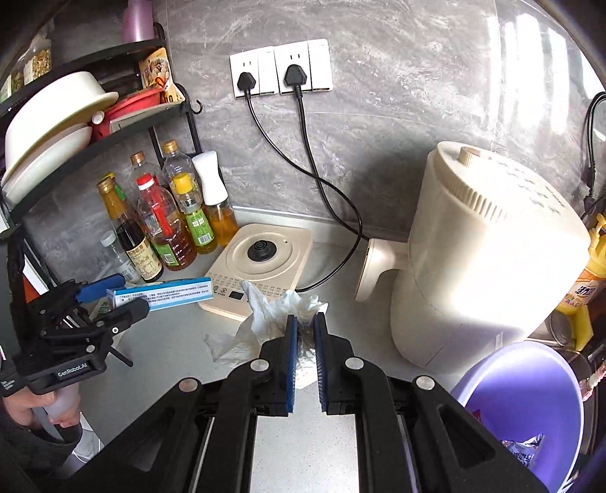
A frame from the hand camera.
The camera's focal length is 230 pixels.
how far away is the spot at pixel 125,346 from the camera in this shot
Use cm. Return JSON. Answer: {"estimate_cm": 32.2}
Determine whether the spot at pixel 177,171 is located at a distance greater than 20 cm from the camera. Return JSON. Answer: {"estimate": true}
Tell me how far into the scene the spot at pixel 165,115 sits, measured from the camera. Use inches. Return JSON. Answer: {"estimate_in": 12.0}
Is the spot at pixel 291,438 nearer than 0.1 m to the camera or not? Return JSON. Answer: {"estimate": false}
